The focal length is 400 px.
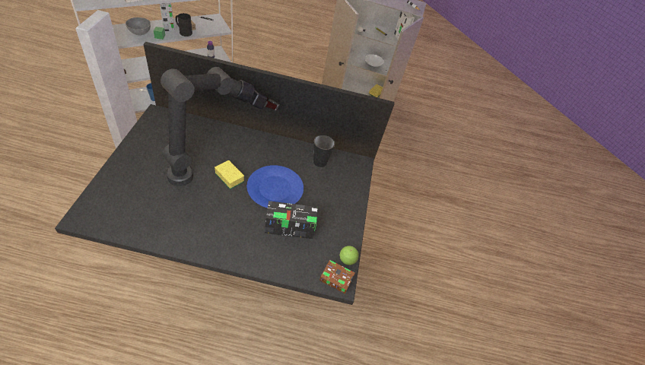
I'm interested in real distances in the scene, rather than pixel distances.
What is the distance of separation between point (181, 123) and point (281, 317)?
1042mm

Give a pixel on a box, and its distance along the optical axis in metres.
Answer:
[337,276], 1.250 metres

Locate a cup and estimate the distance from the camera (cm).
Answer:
(321, 153), 150.8 cm

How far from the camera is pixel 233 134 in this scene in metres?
1.62

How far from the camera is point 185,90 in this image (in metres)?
1.15

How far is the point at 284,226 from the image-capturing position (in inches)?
51.52

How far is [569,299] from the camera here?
2155 millimetres

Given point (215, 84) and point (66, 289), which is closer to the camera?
point (215, 84)

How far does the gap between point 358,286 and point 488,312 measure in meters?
0.67

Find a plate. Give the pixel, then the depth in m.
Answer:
(274, 185), 1.475 m

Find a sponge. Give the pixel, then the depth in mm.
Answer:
[229,174], 1434 mm

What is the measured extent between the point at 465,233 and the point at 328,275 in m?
1.36

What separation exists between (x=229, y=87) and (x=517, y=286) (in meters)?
1.81

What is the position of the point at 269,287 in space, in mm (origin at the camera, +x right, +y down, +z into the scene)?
(-255, 509, 1938)

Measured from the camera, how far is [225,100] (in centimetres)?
164.4

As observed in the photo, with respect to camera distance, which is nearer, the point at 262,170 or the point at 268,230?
the point at 268,230

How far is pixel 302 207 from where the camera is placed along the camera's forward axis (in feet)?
4.34

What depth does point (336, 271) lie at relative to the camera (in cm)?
126.0

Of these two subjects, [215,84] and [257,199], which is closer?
[215,84]

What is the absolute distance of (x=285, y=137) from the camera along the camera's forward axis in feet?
5.43

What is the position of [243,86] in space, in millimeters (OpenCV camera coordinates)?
(-276, -338, 1408)
